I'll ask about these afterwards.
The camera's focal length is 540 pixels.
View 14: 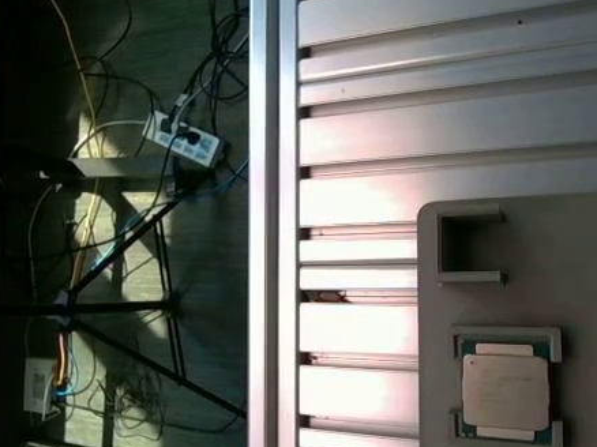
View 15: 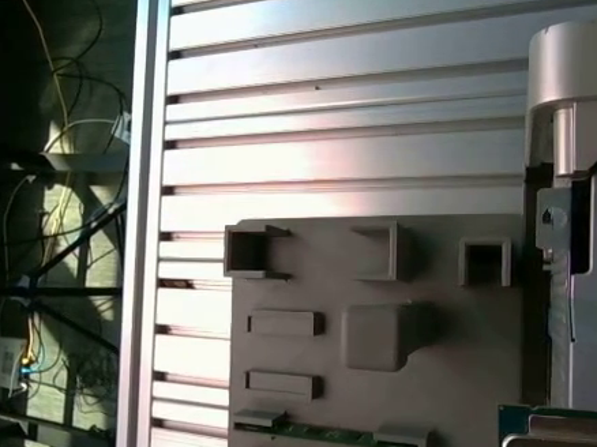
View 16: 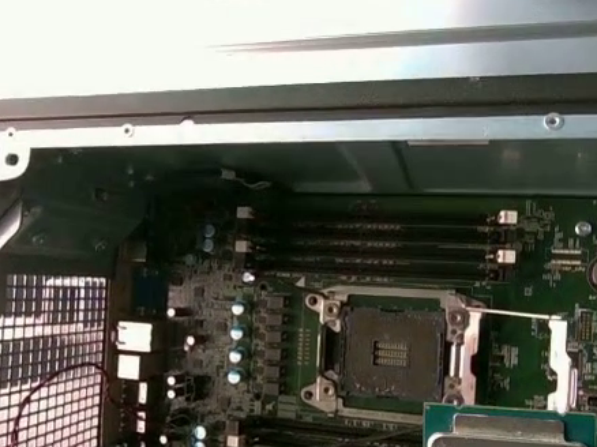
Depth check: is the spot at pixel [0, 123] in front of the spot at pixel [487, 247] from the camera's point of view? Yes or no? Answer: Yes.
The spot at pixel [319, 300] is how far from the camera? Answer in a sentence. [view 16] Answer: Its depth is about 1.0 ft.
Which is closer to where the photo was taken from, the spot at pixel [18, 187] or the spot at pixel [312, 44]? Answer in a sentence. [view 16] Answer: The spot at pixel [18, 187] is nearer.
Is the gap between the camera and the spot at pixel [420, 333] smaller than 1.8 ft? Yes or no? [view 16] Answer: Yes.
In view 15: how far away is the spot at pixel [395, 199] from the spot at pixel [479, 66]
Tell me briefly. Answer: Roughly 0.3 ft.
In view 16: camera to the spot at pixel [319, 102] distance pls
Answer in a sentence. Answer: Its depth is about 0.6 ft.
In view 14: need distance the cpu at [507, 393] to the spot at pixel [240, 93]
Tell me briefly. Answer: Just about 4.4 ft.
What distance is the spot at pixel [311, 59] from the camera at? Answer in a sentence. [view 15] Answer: I'd say 1.3 ft.
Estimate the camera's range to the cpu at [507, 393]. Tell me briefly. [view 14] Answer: 1.0 ft from the camera.
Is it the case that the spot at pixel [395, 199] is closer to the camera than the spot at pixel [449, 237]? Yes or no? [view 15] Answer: No.
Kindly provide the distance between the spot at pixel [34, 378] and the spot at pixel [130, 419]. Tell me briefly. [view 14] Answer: Approximately 1.2 ft.
